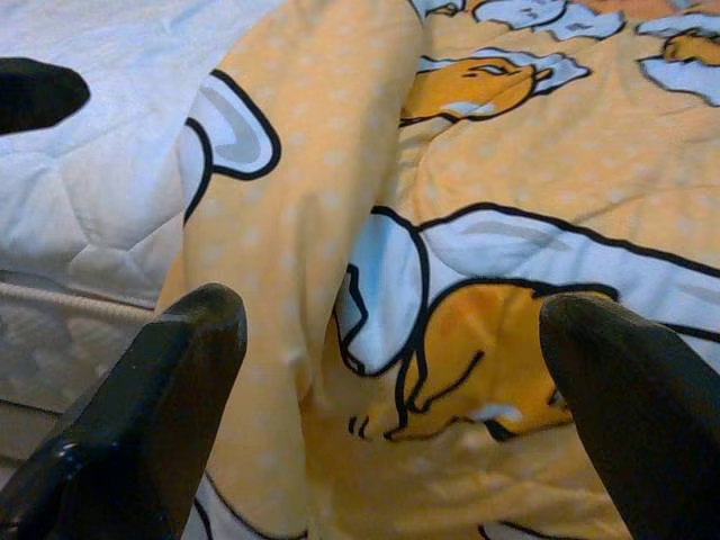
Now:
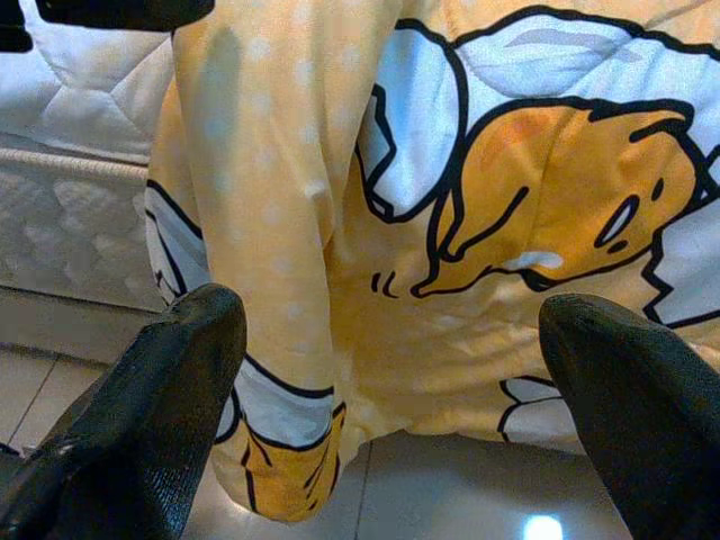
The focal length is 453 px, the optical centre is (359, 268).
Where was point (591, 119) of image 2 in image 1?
[533, 296]
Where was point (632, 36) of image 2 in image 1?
[563, 230]
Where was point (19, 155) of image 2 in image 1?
[42, 296]
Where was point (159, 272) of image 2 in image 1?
hidden
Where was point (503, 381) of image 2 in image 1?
[481, 526]
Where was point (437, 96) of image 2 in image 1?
[403, 271]
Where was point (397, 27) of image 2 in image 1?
[372, 212]
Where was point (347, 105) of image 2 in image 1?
[323, 285]
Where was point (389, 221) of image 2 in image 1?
[362, 375]
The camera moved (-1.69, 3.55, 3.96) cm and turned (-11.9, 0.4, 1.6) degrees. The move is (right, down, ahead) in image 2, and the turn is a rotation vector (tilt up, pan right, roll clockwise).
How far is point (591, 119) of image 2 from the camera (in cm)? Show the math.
Match in image 1: (533, 296)
Lens distortion: small
Corrected for the turn = (533, 296) rotated by (11.9, -0.4, -1.6) degrees = (530, 197)
Parallax in y = 197 - 119 = 78 px
Pixels from centre = 197 - 268 = -71 px
Depth = (focal length * move down - pixels from centre * move ahead) / parallax = (453 * 3.55 - (-71) * 3.96) / 78 = (1608.15 - (-281.16)) / 78 = 1889.31 / 78 = 24.2 cm
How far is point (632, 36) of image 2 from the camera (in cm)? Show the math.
Match in image 1: (563, 230)
Lens distortion: small
Corrected for the turn = (563, 230) rotated by (11.9, -0.4, -1.6) degrees = (565, 126)
Parallax in y = 126 - 36 = 90 px
Pixels from centre = 126 - 268 = -142 px
Depth = (focal length * move down - pixels from centre * move ahead) / parallax = (453 * 3.55 - (-142) * 3.96) / 90 = (1608.15 - (-562.32)) / 90 = 2170.47 / 90 = 24.1 cm
